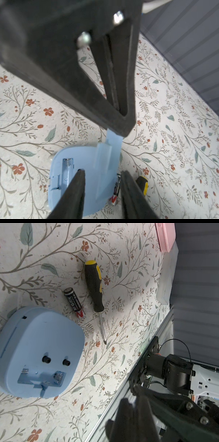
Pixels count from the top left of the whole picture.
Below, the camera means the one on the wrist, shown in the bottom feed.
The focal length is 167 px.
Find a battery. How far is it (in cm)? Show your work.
Pixel: (74, 303)
Endpoints: (66, 288), (82, 316)
Size in the image = √((82 - 66)² + (316 - 288)²) = 32 px
True size ≈ 4.8 cm
Distance from the camera = focal length · true size / size in the image = 167 · 4.8 / 32 = 25.1 cm
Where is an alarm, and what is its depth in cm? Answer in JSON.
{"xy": [37, 351], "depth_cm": 17.3}
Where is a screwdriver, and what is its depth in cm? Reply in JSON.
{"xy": [94, 289], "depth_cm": 26.6}
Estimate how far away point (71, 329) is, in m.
0.209
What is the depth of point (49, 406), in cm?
23.8
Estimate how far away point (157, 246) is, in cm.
50.9
